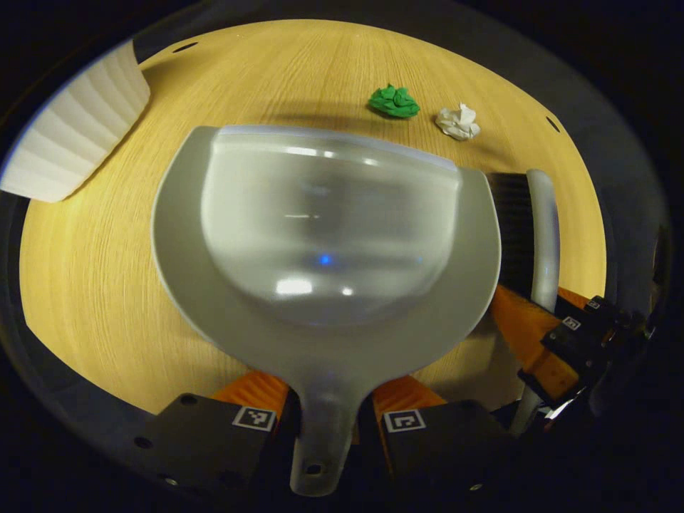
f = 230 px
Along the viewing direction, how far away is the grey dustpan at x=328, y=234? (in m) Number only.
0.138
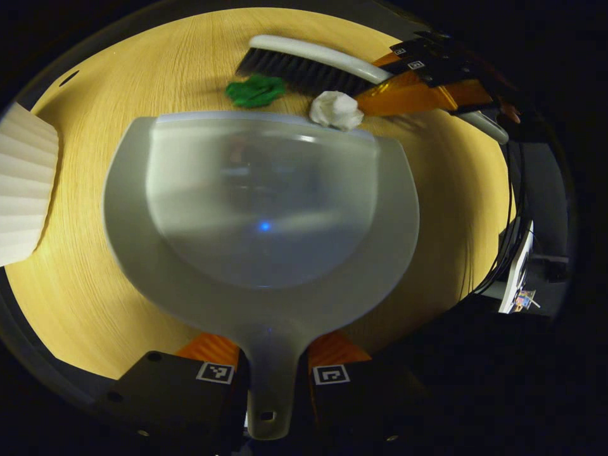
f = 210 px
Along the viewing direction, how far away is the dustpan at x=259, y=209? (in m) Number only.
0.135
